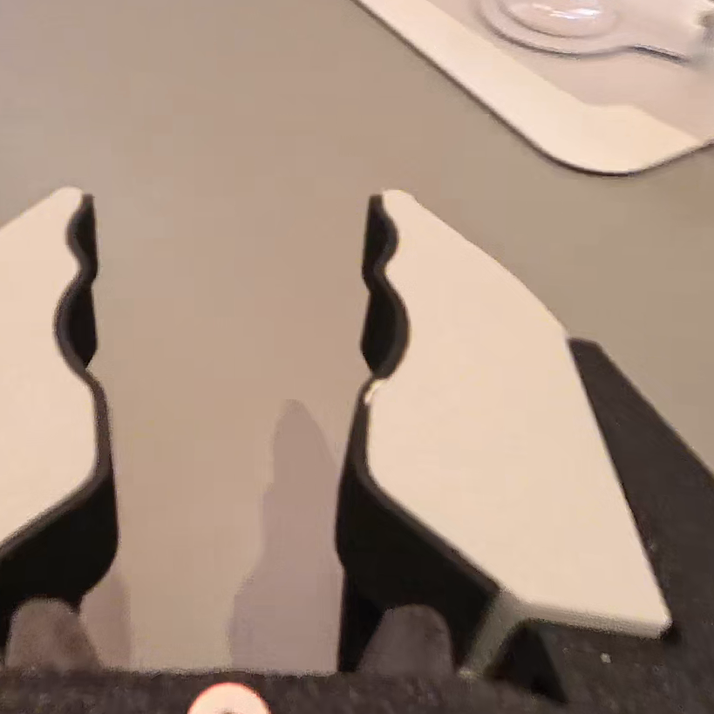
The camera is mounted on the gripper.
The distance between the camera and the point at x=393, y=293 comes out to 0.10 m.
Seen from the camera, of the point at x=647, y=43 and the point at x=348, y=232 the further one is the point at x=647, y=43.
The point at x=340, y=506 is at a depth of 0.08 m.
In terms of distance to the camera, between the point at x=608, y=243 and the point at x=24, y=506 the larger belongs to the point at x=608, y=243.
